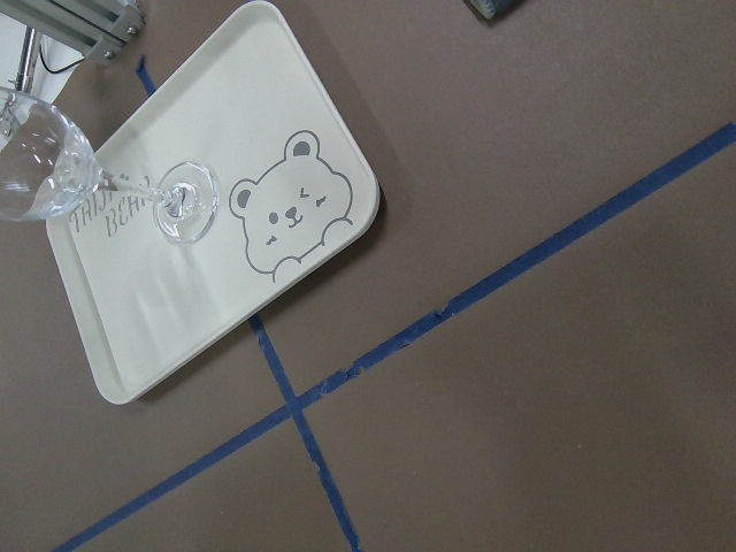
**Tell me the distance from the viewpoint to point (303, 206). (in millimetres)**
396mm

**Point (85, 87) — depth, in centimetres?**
52.4cm

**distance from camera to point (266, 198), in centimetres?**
41.3cm

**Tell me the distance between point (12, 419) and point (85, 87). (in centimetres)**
34.0cm

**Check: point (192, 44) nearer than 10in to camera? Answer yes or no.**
No

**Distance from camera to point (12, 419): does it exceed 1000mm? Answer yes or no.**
No

